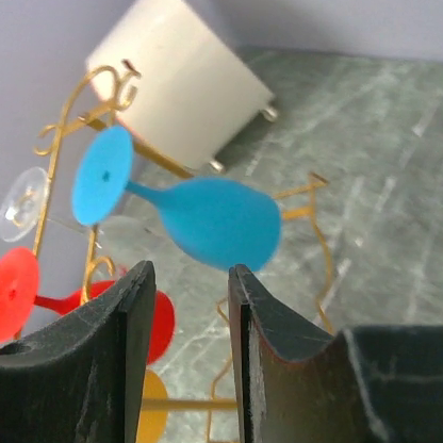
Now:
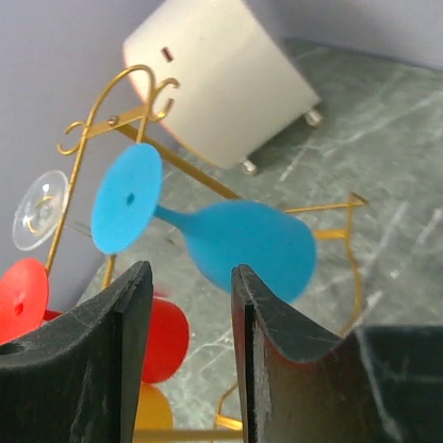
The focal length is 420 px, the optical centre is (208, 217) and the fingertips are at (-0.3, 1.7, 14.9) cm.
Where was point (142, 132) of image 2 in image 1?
[111, 121]
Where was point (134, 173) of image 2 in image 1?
[108, 152]
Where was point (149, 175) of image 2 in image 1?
[121, 153]
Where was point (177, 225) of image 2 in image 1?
[150, 199]
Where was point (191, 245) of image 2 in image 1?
[164, 218]
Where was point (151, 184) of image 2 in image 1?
[123, 161]
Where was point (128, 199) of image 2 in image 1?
[103, 176]
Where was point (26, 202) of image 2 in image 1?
[8, 200]
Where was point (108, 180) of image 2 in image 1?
[84, 165]
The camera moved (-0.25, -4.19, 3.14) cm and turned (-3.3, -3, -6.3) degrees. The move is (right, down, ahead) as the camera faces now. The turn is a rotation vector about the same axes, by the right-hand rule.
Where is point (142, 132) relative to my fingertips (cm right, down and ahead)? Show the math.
Same point in image 1: (111, 121)
Lens distortion: small
With the camera's turn undone = (111, 121) rotated by (3.3, 3, 6.3) degrees = (145, 87)
Disparity in y = 87 − 132 = -45 px
Pixels from centre = 87 − 217 = -130 px
Depth = (focal length × move down − pixels from centre × move ahead) ÷ disparity = (420 × (-4.19) − (-130) × 3.14) ÷ (-45) = (-1759.8 − (-408.2)) ÷ (-45) = -1351.6 ÷ (-45) = 30.0 cm
Right of the camera = (x − centre x) × depth ÷ focal length = (142 − 208) × 30.0 ÷ 420 = -4.7 cm
Down from the camera = (y − centre y) × depth ÷ focal length = (132 − 217) × 30.0 ÷ 420 = -6.1 cm
Offset = (right, down, depth) − fingertips = (-4.7, -6.1, 30.0) − (-0.3, 1.7, 14.9) = (-4.4, -7.8, 15.1) cm
Would the fingertips close on that exact spot? no
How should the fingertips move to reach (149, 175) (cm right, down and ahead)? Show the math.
Same point in image 1: (121, 153)
Lens distortion: small
With the camera's turn undone = (121, 153) rotated by (3.3, 3, 6.3) degrees = (152, 121)
Disparity in y = 121 − 175 = -54 px
Pixels from centre = 121 − 217 = -96 px
Depth = (focal length × move down − pixels from centre × move ahead) ÷ disparity = (420 × (-4.19) − (-96) × 3.14) ÷ (-54) = (-1759.8 − (-301.44)) ÷ (-54) = -1458.36 ÷ (-54) = 27.0 cm
Right of the camera = (x − centre x) × depth ÷ focal length = (149 − 208) × 27.0 ÷ 420 = -3.8 cm
Down from the camera = (y − centre y) × depth ÷ focal length = (175 − 217) × 27.0 ÷ 420 = -2.7 cm
Offset = (right, down, depth) − fingertips = (-3.8, -2.7, 27.0) − (-0.3, 1.7, 14.9) = (-3.5, -4.4, 12.1) cm
Would the fingertips close on that exact spot? no
